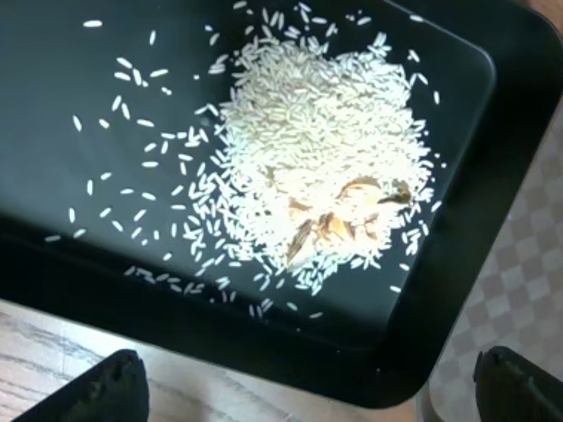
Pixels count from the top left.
<question>If I'm looking through this camera, how far away is pixel [67, 183] in mm? Just the number.</question>
<answer>220</answer>
<question>If I'm looking through this camera, how far away is pixel [330, 170] in mm? Just the number.</question>
<answer>230</answer>
<question>If I'm looking through this camera, how far away is pixel [36, 199] in mm? Just the number.</question>
<answer>220</answer>
<question>If I'm looking through this camera, how far away is pixel [91, 112] in mm? Just the number.</question>
<answer>215</answer>
<question>If I'm looking through this camera, how far away is pixel [400, 268] in mm? Just the number.</question>
<answer>248</answer>
